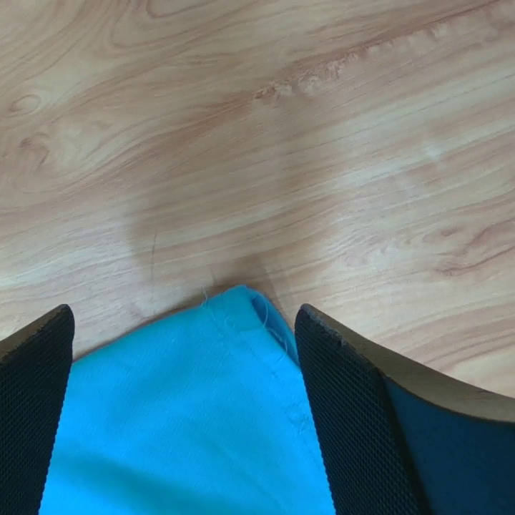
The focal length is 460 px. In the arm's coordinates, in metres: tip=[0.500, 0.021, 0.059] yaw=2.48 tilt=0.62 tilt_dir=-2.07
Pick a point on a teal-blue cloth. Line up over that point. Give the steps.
Teal-blue cloth: at (186, 438)
Spot straight below the gripper: (198, 273)
Offset right in the picture ≈ -0.006 m
Offset up in the picture ≈ -0.081 m
Picture right, in the arm's axes = (cos(yaw), sin(yaw)) = (cos(2.48), sin(2.48)) = (-0.789, 0.614)
Picture up, in the arm's axes = (-sin(yaw), cos(yaw)) = (-0.614, -0.789)
Move = offset right × picture right + offset up × picture up = -0.006 × (-0.789, 0.614) + (-0.081) × (-0.614, -0.789) = (0.054, 0.060) m
New position = tip + move = (0.500, 0.021) + (0.054, 0.060) = (0.554, 0.081) m
Length of the move = √(0.054² + 0.060²) = 0.081 m
Lined up already (within 0.02 m)? 0.081 ≥ 0.02, so no
